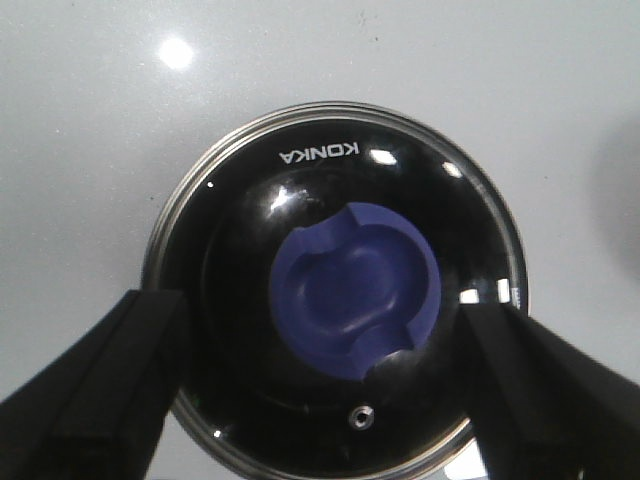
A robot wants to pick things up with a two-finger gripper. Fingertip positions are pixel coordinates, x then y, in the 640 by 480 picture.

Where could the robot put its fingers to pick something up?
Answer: [[328, 393], [355, 186]]

